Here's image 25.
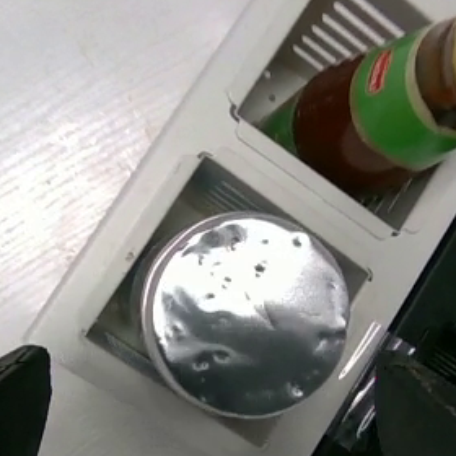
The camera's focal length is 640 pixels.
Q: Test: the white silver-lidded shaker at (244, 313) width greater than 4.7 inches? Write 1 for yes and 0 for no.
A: 0
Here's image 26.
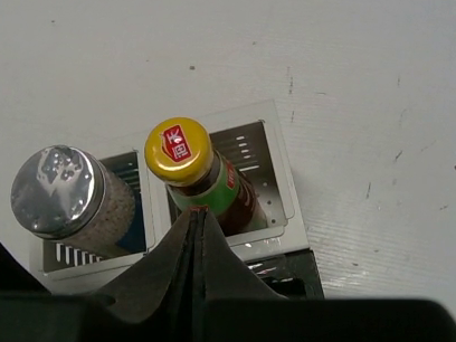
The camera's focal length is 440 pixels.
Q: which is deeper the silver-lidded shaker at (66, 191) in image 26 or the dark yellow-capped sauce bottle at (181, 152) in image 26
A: The silver-lidded shaker.
